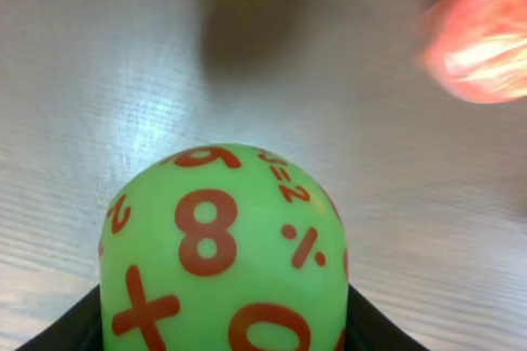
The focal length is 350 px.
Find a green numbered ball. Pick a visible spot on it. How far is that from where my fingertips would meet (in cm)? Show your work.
Where the fingertips would meet: at (215, 281), depth ≈ 9.5 cm
Green numbered ball: at (224, 260), depth ≈ 5.6 cm
Forward = object depth - fingertip depth = 5.6 - 9.5 = -3.9 cm
Right of the fingertips ≈ 0.2 cm
Down from the fingertips ≈ -1.7 cm
Distance = sqrt(forward^2 + right^2 + down^2) = sqrt((-3.9)^2 + 0.2^2 + (-1.7)^2) = 4.3 cm
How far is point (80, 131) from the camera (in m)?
0.172
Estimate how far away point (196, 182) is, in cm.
6.5
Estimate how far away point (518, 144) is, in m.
0.172
